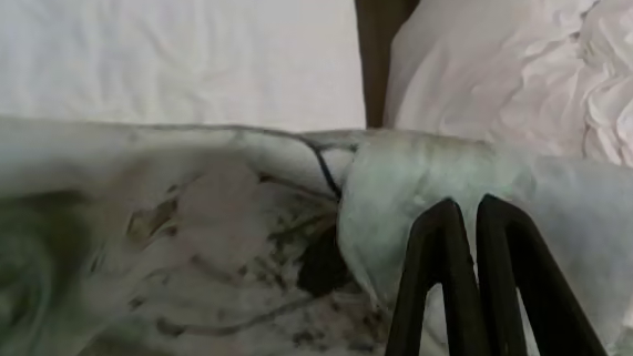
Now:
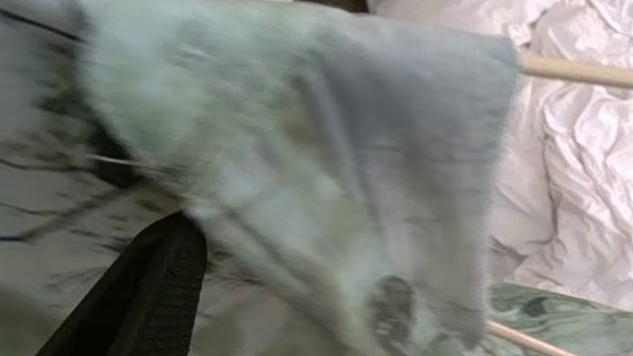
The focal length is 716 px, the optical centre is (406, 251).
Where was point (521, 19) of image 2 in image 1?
[573, 8]
